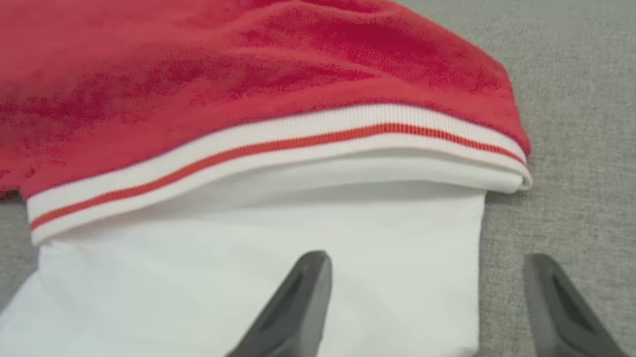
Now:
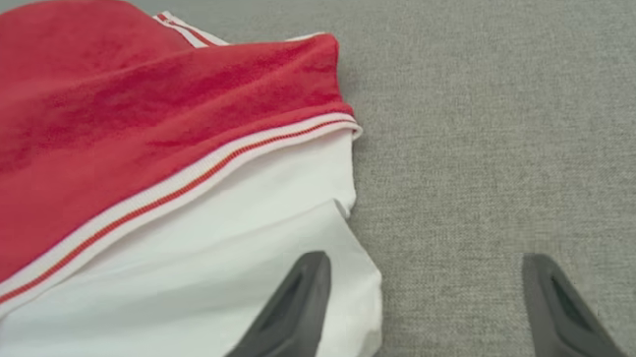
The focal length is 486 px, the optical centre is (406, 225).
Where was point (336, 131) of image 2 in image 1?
hidden
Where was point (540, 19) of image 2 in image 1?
out of view
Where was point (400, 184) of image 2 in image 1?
out of view
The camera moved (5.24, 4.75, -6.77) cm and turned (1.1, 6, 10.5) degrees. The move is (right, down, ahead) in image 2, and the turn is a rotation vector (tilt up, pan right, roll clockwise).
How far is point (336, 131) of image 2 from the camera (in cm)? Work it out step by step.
In image 1: hidden, so can't triangulate
Depth ≈ 19.2 cm
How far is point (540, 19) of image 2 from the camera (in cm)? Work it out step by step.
In image 1: out of view, so can't triangulate
Depth ≈ 25.3 cm
